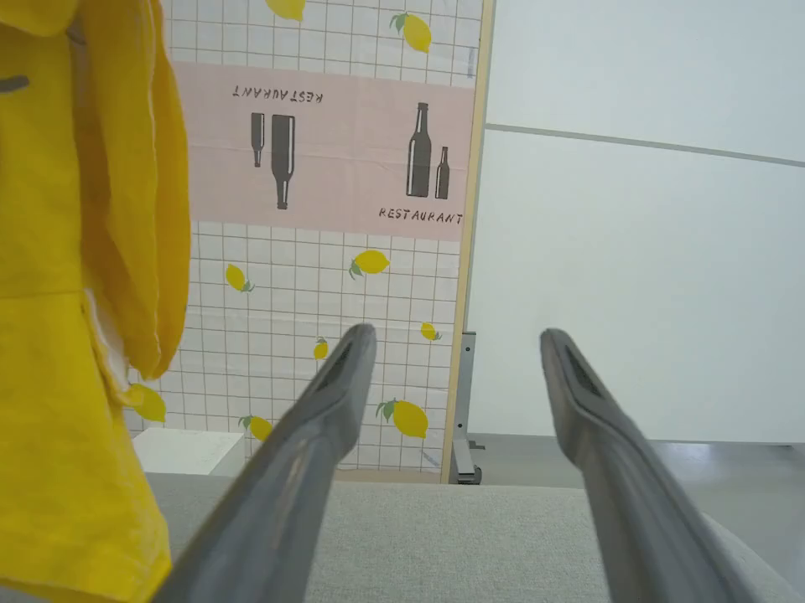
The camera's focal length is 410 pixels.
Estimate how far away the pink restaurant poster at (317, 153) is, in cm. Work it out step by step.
True size ≈ 29.8 cm
Edge pixels: (312, 229), (324, 74)
Size in the image = √((324 - 312)² + (229 - 74)²) = 155 px
Depth = focal length × true size / size in the image = 410 × 29.8 / 155 = 78.8 cm
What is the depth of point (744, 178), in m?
1.036
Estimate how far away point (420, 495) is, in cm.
43.9
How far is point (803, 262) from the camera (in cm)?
108.1
